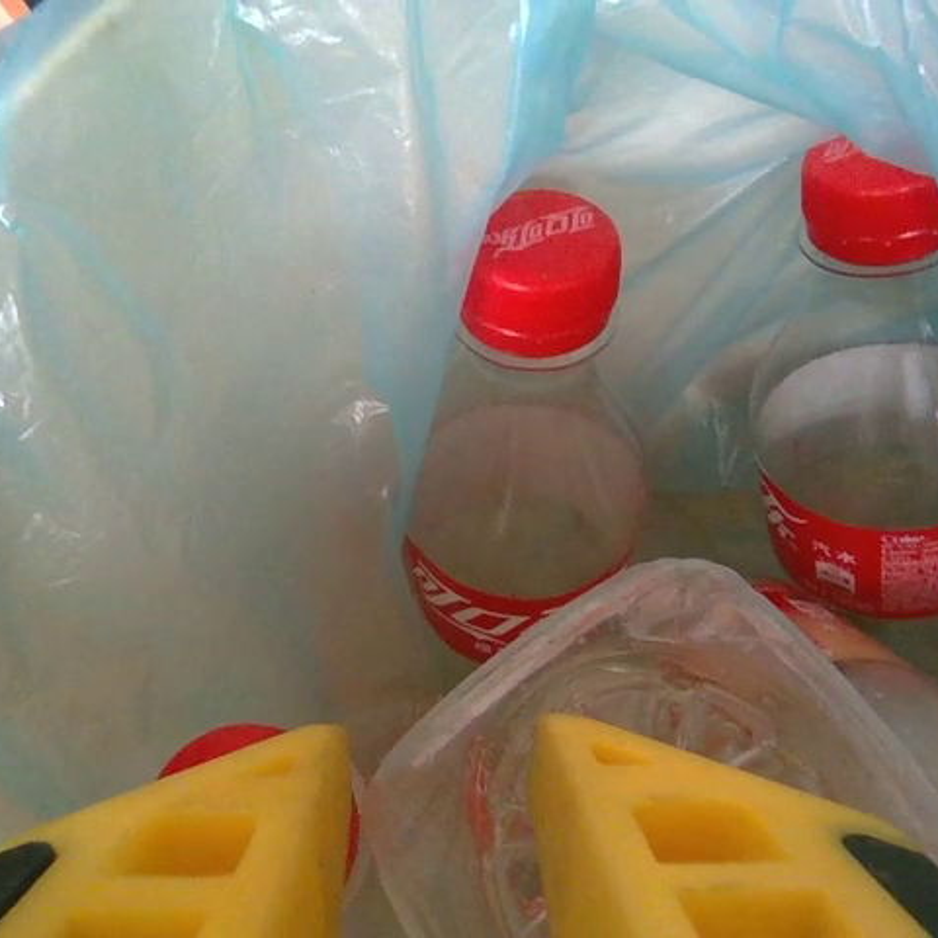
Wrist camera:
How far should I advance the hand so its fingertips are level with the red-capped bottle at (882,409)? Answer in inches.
That'd be 3.9 inches.
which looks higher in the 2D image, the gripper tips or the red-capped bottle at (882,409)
In the 2D image, the red-capped bottle at (882,409) appears higher than the gripper tips.
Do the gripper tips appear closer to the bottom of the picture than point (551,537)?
Yes.
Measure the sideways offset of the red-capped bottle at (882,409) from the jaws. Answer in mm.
104 millimetres right, roughly.
